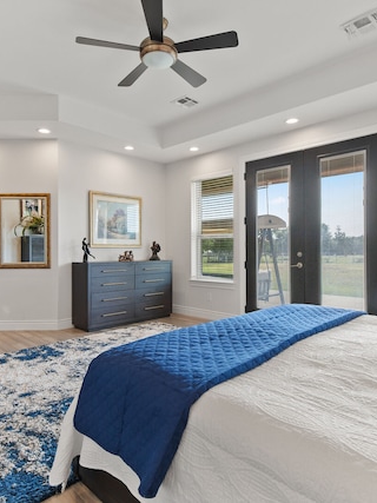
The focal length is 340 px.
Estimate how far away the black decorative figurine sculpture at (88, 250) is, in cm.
489.1
